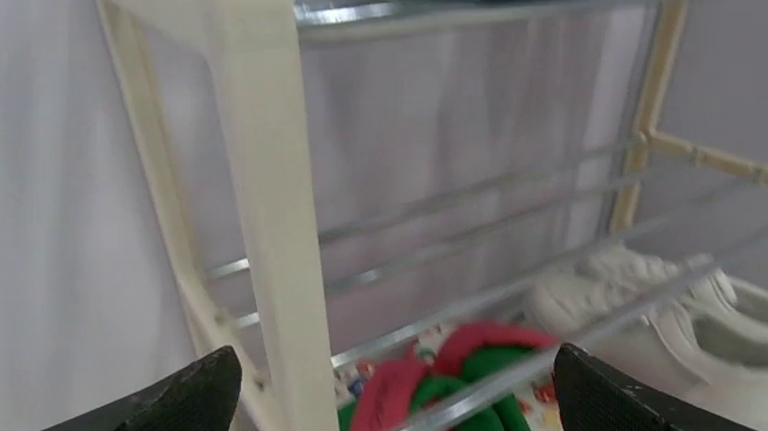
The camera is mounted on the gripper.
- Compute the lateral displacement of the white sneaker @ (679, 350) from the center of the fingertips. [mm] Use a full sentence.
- With respect to the gripper tips, the lateral displacement of the white sneaker @ (679, 350) is 231 mm right.
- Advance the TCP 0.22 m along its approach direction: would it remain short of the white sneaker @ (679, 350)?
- no
